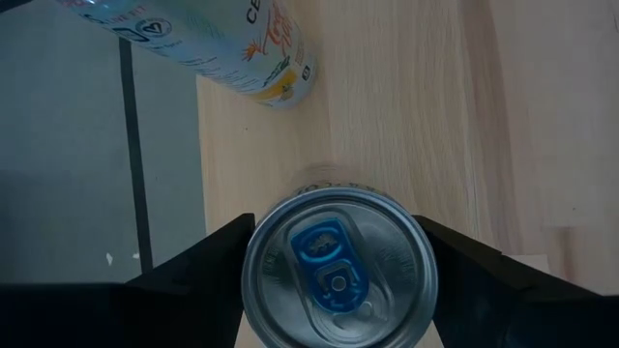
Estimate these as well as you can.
Between the blue-tab can at pixel (338, 280) and the spot at pixel (102, 44), what's closest to the camera? blue-tab can at pixel (338, 280)
need distance the spot at pixel (539, 179) to the blue-tab can at pixel (338, 280)
Use cm. Roughly is fine. Leave out the unit. 31
Find the depth of the spot at pixel (200, 98). Use cm. Roughly is fine. Leave out the unit. 25
